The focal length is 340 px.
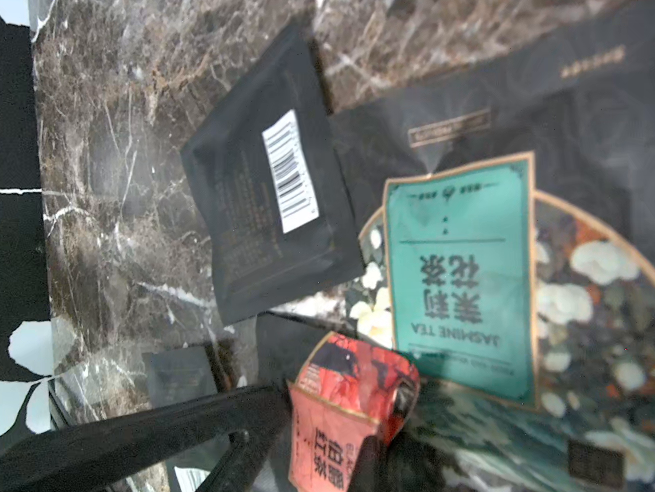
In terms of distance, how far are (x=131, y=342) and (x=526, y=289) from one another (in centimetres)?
26.8

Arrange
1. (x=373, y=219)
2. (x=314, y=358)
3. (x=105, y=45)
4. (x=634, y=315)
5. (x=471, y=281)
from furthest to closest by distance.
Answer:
(x=105, y=45) > (x=314, y=358) > (x=373, y=219) > (x=471, y=281) > (x=634, y=315)

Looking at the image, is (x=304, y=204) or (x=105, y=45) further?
(x=105, y=45)

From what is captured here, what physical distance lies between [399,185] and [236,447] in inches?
3.72

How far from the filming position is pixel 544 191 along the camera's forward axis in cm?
6.4

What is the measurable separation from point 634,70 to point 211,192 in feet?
0.510

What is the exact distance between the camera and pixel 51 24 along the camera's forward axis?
344mm

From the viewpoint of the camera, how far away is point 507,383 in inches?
2.85

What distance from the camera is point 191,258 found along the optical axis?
7.43 inches

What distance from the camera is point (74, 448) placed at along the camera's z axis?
9.2 centimetres

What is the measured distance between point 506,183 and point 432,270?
27 mm

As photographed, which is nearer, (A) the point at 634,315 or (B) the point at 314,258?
(A) the point at 634,315

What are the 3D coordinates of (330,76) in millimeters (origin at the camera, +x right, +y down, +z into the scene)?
(2, -50, 110)

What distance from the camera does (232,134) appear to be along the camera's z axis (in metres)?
0.148

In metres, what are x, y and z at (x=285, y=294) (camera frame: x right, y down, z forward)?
(-0.014, 0.017, 0.130)

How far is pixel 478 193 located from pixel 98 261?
313 mm

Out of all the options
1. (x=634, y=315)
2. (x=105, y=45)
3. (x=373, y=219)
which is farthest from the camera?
(x=105, y=45)

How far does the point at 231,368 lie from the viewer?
16.6 cm

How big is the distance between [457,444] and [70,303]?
413mm

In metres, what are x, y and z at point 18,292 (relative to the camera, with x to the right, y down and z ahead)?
(-0.339, 0.049, 0.439)

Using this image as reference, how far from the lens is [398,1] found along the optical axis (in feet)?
0.298

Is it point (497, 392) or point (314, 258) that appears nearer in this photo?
point (497, 392)

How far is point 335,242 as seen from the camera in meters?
0.110
